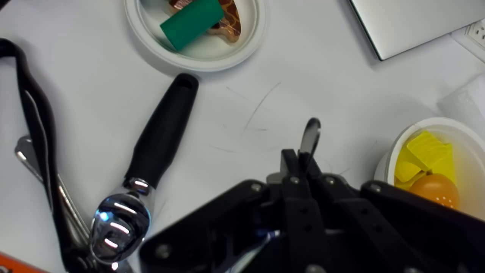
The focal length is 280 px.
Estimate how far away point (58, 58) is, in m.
0.27
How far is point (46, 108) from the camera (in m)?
0.25
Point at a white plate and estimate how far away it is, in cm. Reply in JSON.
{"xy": [211, 55], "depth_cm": 30.5}
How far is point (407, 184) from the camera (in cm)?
31.2
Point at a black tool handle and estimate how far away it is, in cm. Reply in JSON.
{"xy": [159, 140], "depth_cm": 25.5}
